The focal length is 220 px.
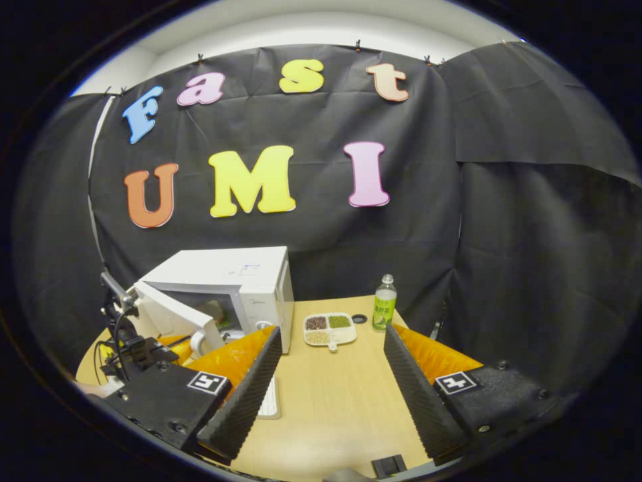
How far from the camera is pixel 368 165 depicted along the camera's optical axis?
797mm

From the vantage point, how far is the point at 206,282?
17.88 inches

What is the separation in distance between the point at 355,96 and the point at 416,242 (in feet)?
2.583

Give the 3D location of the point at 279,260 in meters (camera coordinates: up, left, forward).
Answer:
(-0.065, 0.121, 0.609)

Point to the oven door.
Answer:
(174, 318)

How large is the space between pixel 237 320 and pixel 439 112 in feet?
4.192

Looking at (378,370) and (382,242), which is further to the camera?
(382,242)

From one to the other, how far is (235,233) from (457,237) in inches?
40.12

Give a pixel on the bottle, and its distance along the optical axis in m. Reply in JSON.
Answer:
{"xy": [384, 304], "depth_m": 0.569}

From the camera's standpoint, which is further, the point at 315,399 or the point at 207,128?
the point at 207,128

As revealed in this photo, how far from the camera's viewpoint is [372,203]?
0.839m

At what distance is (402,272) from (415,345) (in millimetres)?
890

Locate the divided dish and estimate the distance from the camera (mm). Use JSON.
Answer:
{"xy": [329, 328], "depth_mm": 630}

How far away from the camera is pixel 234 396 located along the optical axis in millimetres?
60

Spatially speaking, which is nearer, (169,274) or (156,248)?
(169,274)

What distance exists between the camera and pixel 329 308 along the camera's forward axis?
0.759m

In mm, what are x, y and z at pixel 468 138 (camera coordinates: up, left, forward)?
(519, -643, 670)

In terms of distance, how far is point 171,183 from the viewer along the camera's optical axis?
0.711m

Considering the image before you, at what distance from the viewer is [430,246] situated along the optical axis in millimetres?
895

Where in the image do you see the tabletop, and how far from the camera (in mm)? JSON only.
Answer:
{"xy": [331, 402], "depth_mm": 343}

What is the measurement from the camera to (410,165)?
801 millimetres
